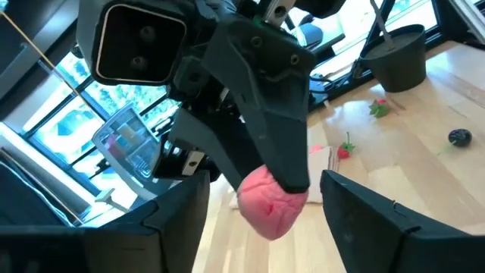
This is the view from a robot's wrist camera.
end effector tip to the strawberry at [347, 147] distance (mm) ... 399
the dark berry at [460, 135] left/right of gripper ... right
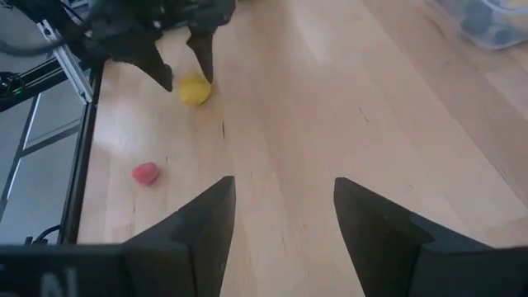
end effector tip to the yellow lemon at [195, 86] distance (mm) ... 301
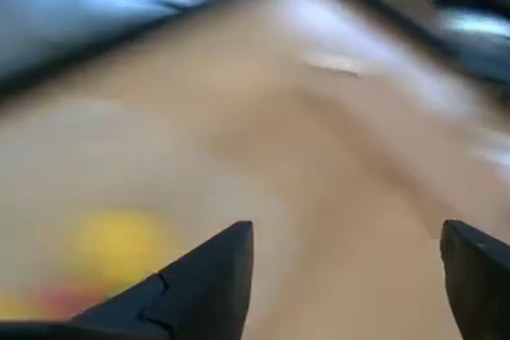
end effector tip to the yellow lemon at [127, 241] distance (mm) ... 187
